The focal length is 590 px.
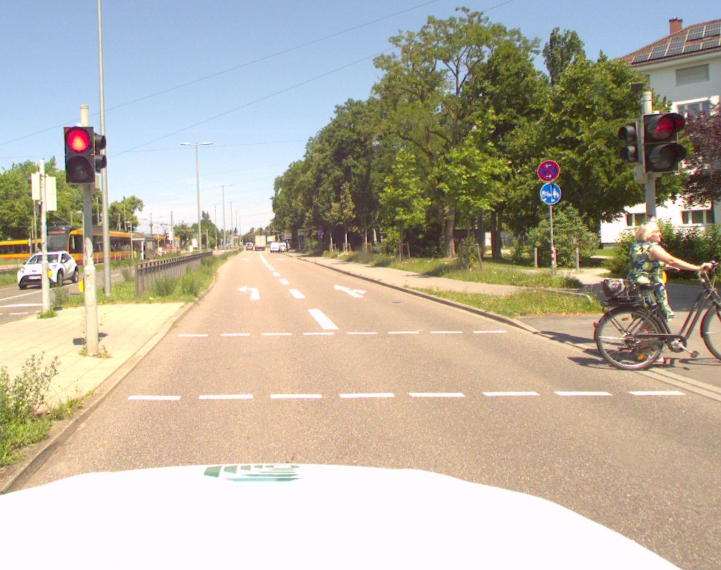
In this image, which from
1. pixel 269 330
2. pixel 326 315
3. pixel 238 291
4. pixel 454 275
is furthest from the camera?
pixel 454 275

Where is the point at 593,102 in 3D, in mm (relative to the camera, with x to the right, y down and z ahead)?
(10633, -8593, 30142)

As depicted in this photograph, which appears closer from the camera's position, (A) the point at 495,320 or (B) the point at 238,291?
(A) the point at 495,320

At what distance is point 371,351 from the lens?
8.41 m

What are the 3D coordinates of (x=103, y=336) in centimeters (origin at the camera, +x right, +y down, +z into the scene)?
(-417, 83, 896)

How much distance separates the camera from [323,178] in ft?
196

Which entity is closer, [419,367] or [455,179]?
[419,367]

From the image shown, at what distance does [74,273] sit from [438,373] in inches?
888

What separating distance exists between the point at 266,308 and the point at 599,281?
303 inches

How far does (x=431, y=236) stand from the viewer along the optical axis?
146 ft

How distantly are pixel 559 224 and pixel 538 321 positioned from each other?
18.2 metres

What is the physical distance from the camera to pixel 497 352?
338 inches

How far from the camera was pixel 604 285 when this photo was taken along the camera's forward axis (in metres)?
7.66

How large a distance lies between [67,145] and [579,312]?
940cm

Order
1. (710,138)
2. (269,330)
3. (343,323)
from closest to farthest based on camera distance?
(269,330) → (343,323) → (710,138)

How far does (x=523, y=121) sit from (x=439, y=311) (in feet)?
91.5

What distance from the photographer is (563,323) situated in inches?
435

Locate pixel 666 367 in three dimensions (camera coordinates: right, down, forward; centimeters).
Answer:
(338, 90, 771)

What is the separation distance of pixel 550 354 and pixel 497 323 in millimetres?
2846

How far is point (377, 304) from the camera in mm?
14492

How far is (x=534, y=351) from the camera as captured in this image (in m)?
8.68

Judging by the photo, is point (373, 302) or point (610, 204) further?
point (610, 204)

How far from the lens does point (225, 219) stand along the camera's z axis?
68.9m
